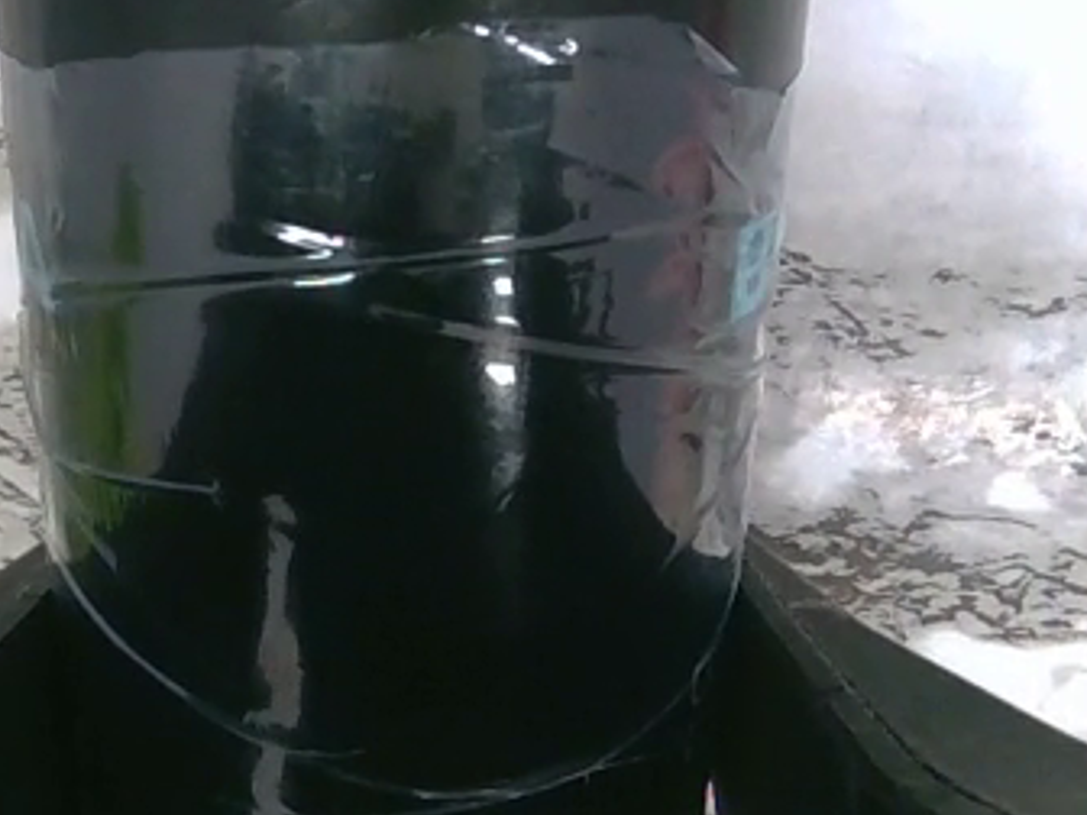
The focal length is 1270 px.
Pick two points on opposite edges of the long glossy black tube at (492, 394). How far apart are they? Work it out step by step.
Physical span ≈ 6.1 cm
Edges: (37, 394), (755, 394)
Span in the image = 755 − 37 = 718 px
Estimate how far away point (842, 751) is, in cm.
8.9
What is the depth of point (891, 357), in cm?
15.2
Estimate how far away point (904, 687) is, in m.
0.095
